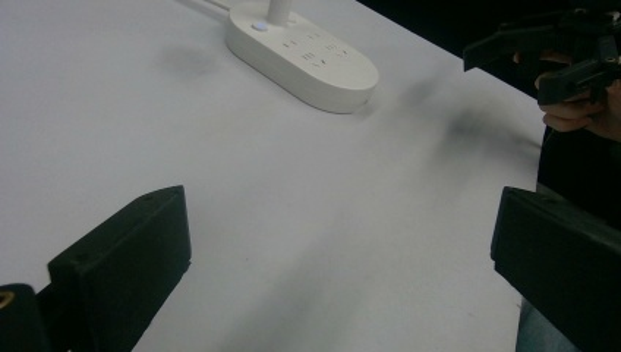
[request] What is the distance between the camera and pixel (328,104)?
[reply] about 305 millimeters
[request] Quick one: depth of pixel (205,138)?
[reply] about 245 millimeters
[request] What is the distance between the camera and pixel (49,250)?
[reply] about 164 millimeters
